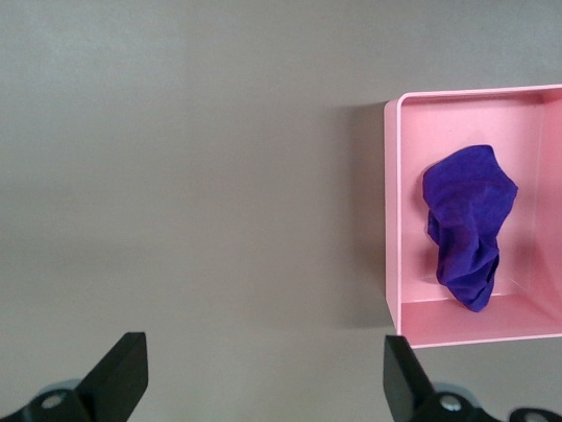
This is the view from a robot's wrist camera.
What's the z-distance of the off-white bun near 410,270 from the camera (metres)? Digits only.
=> off-white bun not found
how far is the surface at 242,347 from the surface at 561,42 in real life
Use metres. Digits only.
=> 0.623
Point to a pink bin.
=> 392,217
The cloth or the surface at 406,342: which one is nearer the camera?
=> surface at 406,342
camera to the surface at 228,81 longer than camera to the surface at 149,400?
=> no
